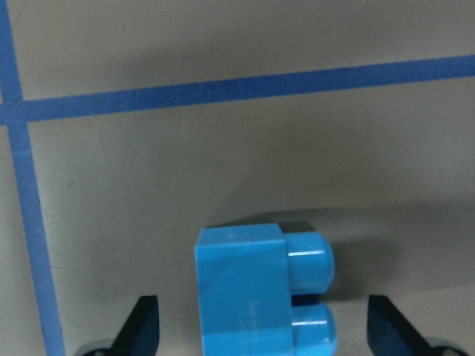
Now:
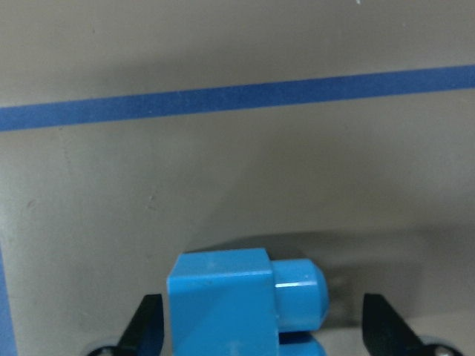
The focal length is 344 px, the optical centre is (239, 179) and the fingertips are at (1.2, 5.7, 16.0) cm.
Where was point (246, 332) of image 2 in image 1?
[263, 293]
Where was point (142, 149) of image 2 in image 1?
[168, 135]
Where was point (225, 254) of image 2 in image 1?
[243, 228]
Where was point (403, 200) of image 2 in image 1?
[402, 180]
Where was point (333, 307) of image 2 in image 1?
[336, 276]
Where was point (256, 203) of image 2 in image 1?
[270, 183]
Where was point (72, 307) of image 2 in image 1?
[107, 276]
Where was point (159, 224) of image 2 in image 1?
[184, 202]
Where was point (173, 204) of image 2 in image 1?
[196, 184]
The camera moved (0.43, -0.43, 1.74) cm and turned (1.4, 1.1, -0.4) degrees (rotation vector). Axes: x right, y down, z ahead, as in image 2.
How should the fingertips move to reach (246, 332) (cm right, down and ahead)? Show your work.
In image 1: (263, 293)
Lens distortion: small
Without the rotation = (263, 293) rotated by (-1.4, -1.1, 0.4) degrees = (256, 302)
Parallax in y = 302 - 332 = -30 px
Pixels from centre = 302 - 179 = 123 px
Depth = (focal length * move down - pixels from centre * move ahead) / parallax = (344 * (-0.43) - 123 * 1.74) / (-30) = (-147.92 - 214.02) / (-30) = -361.94 / (-30) = 12.1 cm
Right of the camera = (x - centre x) * depth / focal length = (246 - 239) * 12.1 / 344 = 0.2 cm
Down from the camera = (y - centre y) * depth / focal length = (332 - 179) * 12.1 / 344 = 5.4 cm
From the fingertips = (right, down, depth) - fingertips = (0.2, 5.4, 12.1) - (1.2, 5.7, 16.0) = (-1.0, -0.3, -3.9) cm
Between the fingers? maybe
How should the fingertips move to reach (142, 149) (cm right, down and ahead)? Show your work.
In image 1: (168, 135)
Lens distortion: small
Without the rotation = (168, 135) rotated by (-1.4, -1.1, 0.4) degrees = (162, 143)
Parallax in x = 162 - 142 = 20 px
Pixels from centre = 162 - 239 = -77 px
Depth = (focal length * move right - pixels from centre * move ahead) / parallax = (344 * 0.43 - (-77) * 1.74) / 20 = (147.92 - (-133.98)) / 20 = 281.9 / 20 = 14.1 cm
Right of the camera = (x - centre x) * depth / focal length = (142 - 239) * 14.1 / 344 = -4.0 cm
Down from the camera = (y - centre y) * depth / focal length = (149 - 179) * 14.1 / 344 = -1.2 cm
From the fingertips = (right, down, depth) - fingertips = (-4.0, -1.2, 14.1) - (1.2, 5.7, 16.0) = (-5.2, -6.9, -1.9) cm
Between the fingers? no
